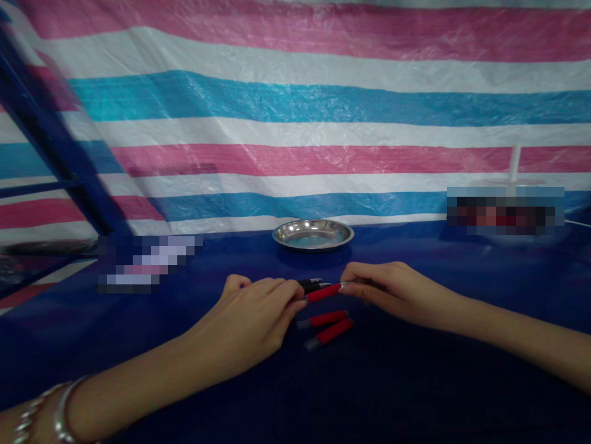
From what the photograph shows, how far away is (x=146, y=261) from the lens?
0.45 meters

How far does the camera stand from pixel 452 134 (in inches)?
16.67

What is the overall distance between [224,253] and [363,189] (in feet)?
1.33

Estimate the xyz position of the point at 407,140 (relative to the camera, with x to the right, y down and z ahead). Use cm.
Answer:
(23.7, -22.7, 41.4)

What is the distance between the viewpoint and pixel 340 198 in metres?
0.46

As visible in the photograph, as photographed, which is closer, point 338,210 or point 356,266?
point 356,266

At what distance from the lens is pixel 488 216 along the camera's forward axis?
0.59m

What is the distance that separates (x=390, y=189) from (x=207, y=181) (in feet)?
1.35

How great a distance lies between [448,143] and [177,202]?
0.63 metres

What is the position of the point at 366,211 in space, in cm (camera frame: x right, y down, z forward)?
(17.1, -3.4, 47.2)

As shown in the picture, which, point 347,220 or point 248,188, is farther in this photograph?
point 347,220

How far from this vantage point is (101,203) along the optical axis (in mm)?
425

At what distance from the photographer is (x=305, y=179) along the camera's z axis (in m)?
0.42

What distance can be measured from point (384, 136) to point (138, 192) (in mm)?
522

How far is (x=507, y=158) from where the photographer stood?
445 mm

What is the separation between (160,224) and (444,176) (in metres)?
0.67

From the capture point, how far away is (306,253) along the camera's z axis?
1.202ft

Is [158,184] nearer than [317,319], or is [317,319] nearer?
[317,319]

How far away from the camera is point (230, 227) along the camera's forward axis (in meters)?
0.50

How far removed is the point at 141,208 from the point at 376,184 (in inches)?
20.44

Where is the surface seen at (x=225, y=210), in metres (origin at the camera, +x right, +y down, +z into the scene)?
(-0.163, -0.035, 0.483)
